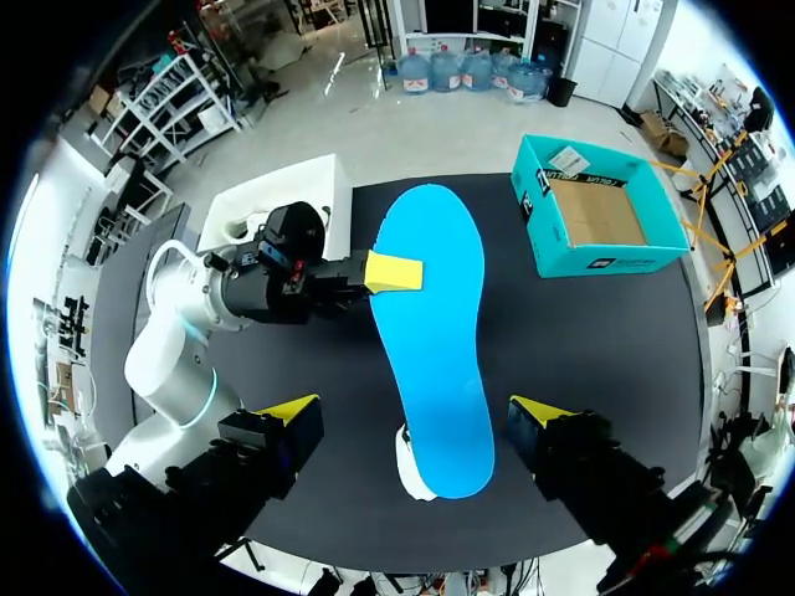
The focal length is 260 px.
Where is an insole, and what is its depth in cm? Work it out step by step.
Location: (435, 348)
Endpoints: (382, 344), (475, 339)
Apparent size = sqrt((475 - 382)^2 + (344 - 339)^2) = 93 px
Physical size ≈ 6.6 cm
Distance = focal length * physical size / apparent size = 260 * 6.6 / 93 = 18.5 cm
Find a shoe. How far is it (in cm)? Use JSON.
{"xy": [406, 465], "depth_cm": 40.4}
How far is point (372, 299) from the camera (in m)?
0.193
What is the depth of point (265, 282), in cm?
18.2
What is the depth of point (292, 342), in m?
0.531
